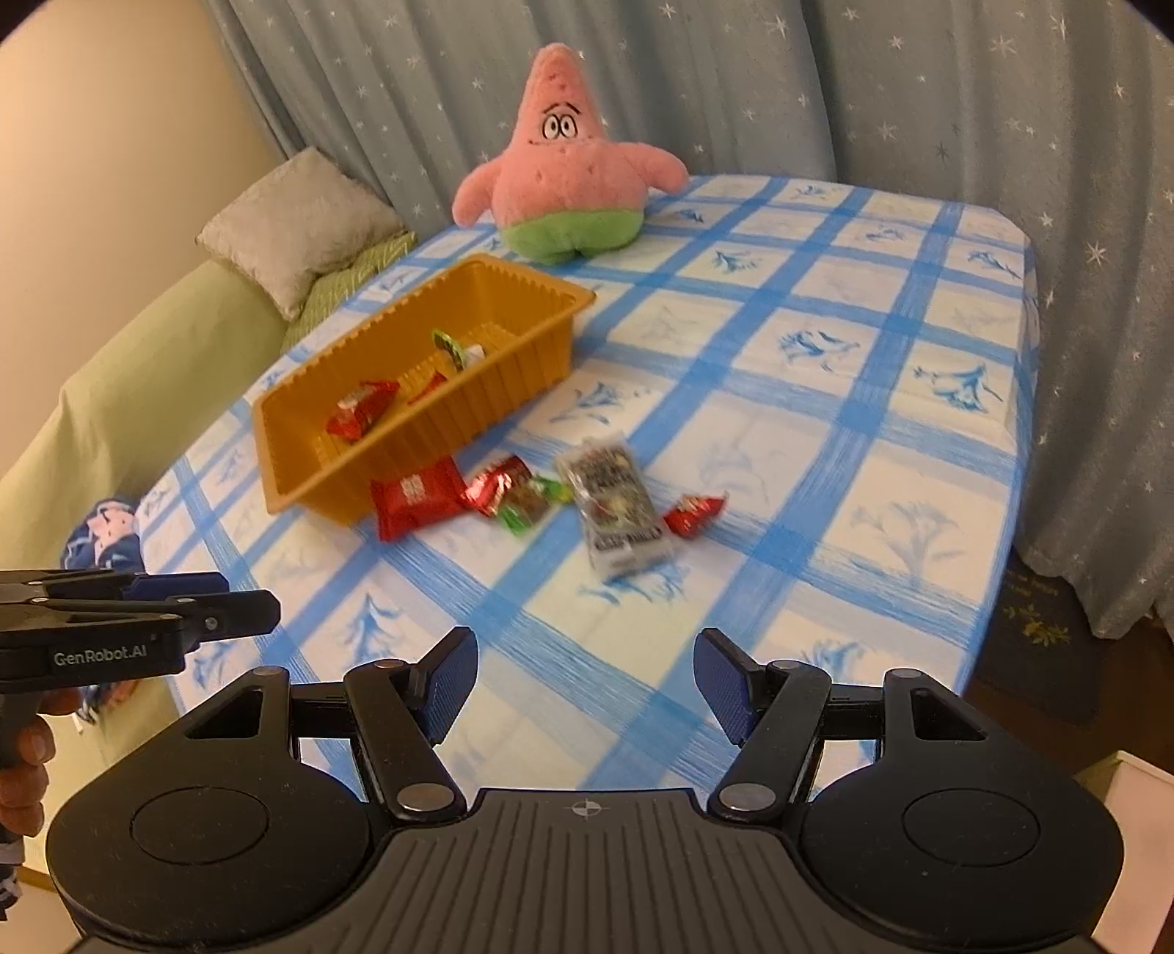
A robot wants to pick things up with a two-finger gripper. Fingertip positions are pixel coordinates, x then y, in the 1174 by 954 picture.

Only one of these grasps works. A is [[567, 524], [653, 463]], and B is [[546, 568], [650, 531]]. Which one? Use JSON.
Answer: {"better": "A", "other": "finger_hits_object"}

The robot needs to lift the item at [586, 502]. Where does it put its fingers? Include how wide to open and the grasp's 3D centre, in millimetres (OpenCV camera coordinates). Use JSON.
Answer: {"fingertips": [[565, 523], [665, 489]], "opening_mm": 60, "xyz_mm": [16, -1, 313]}

